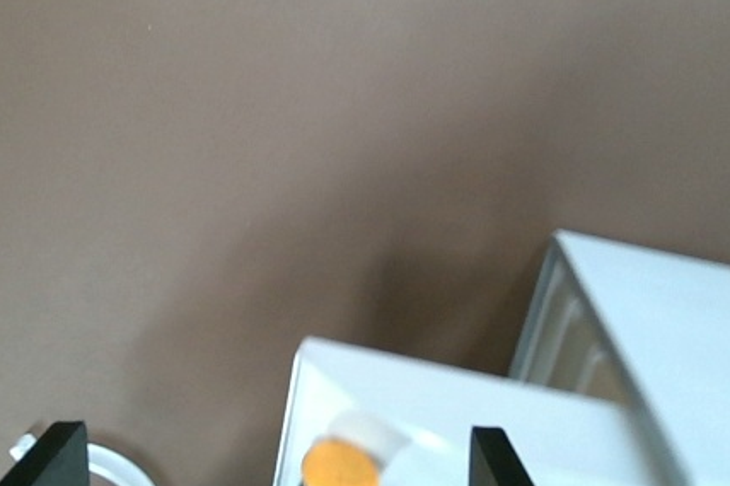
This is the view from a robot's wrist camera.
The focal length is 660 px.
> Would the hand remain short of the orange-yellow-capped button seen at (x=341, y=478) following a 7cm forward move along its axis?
yep
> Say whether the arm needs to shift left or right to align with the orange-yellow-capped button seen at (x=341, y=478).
right
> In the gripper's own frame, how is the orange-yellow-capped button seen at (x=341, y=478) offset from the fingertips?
right by 1.8cm, down by 8.2cm, forward by 13.0cm
